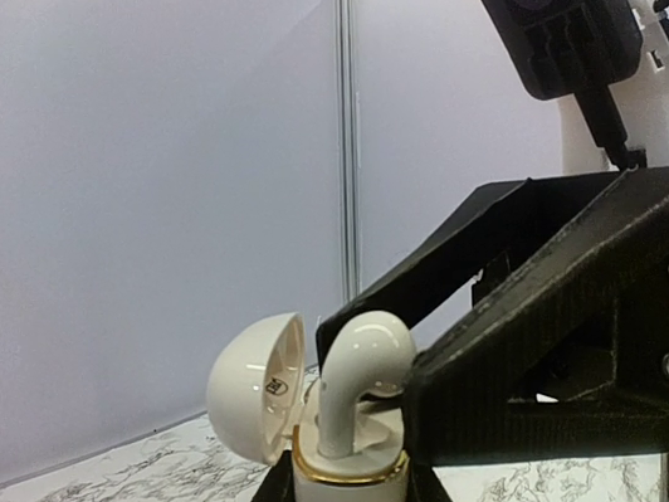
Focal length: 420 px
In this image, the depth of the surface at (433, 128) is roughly 871 millimeters.
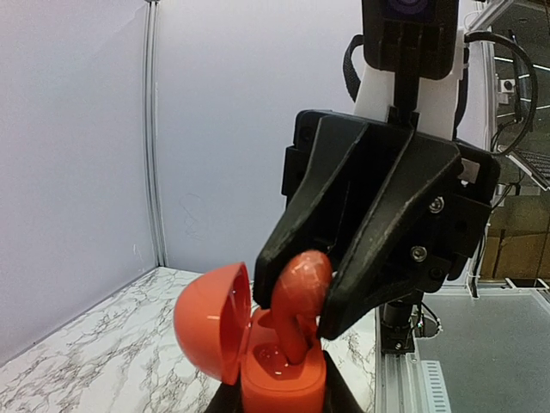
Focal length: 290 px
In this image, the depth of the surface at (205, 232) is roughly 918 millimeters.
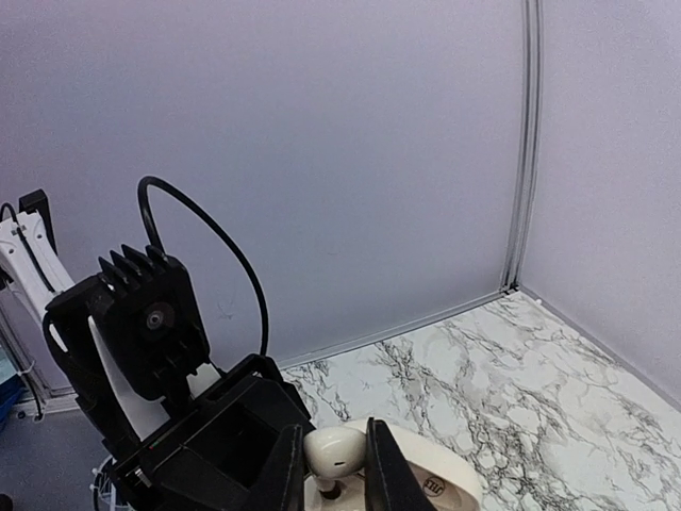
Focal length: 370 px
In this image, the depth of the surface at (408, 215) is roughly 640 millimeters.
